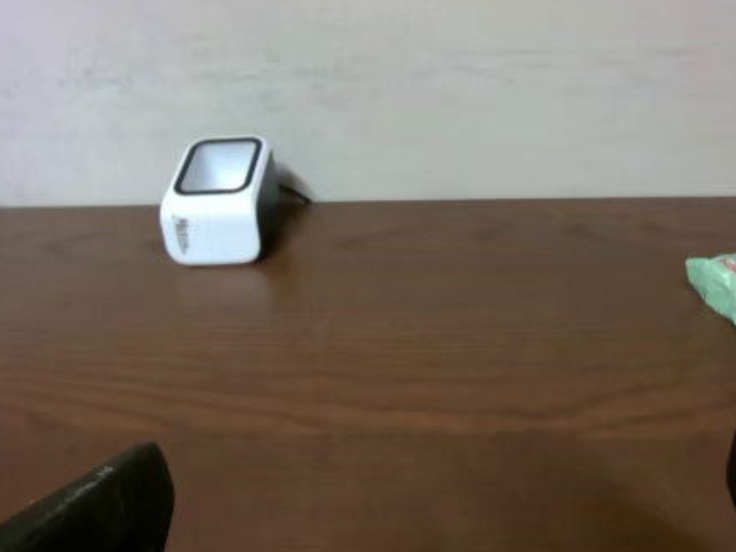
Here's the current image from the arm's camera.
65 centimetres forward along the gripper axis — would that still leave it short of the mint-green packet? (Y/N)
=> N
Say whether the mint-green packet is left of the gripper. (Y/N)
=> N
